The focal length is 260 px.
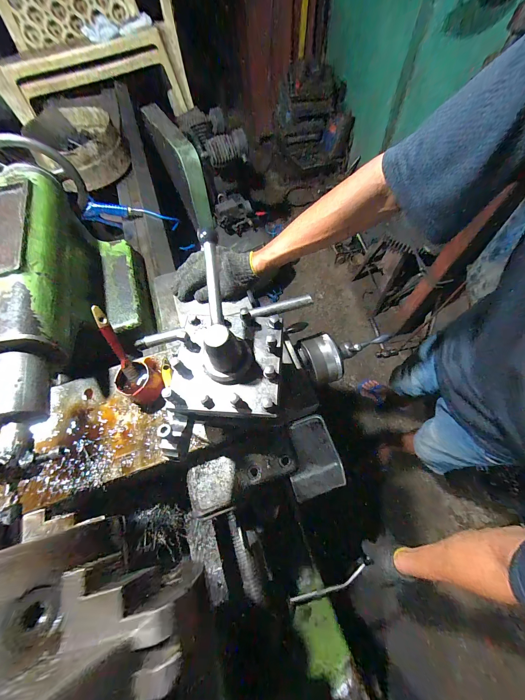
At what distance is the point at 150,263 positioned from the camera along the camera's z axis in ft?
2.454

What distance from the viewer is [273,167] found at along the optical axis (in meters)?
1.632

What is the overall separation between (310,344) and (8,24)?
8.394ft

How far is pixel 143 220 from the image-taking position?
0.841m

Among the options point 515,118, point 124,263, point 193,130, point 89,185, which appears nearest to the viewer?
point 515,118

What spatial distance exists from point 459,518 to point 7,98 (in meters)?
3.044

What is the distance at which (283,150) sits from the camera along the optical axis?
159.3 centimetres

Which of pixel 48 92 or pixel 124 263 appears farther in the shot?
pixel 48 92

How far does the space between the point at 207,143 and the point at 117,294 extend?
2.704 feet

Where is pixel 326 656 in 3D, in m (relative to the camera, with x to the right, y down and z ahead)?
(0.105, 0.498, 0.423)

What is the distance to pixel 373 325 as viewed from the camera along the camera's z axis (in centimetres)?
146.1

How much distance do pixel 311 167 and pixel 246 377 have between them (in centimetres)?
198.5

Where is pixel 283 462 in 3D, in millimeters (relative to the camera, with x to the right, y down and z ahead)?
(38, 206, 475)

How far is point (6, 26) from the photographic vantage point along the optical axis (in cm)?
146.9

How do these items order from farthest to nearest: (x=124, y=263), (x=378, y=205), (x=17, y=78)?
(x=17, y=78)
(x=124, y=263)
(x=378, y=205)

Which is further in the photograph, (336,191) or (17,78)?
(17,78)

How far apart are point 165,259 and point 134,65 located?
1599 mm

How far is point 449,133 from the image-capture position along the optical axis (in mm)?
234

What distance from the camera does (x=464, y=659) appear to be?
94.6 centimetres

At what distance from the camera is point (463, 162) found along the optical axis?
23.2 centimetres

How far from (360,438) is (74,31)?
110.26 inches

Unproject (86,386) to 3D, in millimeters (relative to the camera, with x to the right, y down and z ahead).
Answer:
(-347, 73, 513)

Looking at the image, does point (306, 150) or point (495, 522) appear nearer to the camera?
point (495, 522)
